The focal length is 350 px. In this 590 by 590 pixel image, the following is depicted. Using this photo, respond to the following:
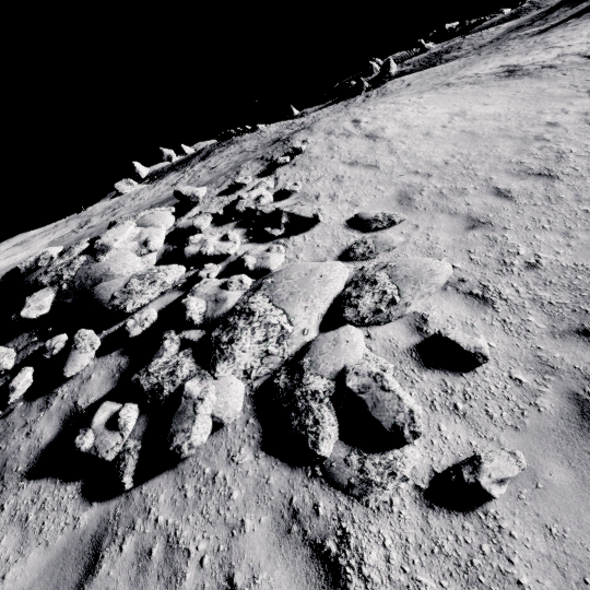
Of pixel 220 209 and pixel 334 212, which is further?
pixel 220 209

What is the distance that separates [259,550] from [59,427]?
421cm

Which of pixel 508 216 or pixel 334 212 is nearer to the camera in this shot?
pixel 508 216

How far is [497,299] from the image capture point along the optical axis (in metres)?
5.14

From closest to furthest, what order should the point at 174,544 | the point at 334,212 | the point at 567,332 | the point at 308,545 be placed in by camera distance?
1. the point at 308,545
2. the point at 174,544
3. the point at 567,332
4. the point at 334,212

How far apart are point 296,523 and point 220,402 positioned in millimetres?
1886

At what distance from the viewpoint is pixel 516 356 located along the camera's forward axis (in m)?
4.35

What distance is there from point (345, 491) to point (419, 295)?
311cm

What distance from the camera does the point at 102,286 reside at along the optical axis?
777 cm

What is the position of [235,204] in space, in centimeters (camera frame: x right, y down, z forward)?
(-157, -238, 963)

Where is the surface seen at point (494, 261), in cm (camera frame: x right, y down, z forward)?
(338, -55, 579)

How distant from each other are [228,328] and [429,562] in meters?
4.00

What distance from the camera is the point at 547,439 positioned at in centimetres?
346

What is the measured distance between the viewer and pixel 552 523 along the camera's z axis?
2.91 m

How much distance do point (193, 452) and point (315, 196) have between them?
23.1 ft

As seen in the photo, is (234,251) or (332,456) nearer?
(332,456)

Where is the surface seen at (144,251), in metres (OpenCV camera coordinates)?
(-3.52, -0.99, 8.53)

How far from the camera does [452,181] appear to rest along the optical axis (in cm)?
817

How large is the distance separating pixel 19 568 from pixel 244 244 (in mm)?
6461

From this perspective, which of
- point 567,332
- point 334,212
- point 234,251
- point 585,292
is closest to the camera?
point 567,332

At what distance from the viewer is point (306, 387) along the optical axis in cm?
457

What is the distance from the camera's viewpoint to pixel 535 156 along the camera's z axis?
806 cm

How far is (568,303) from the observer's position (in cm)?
472
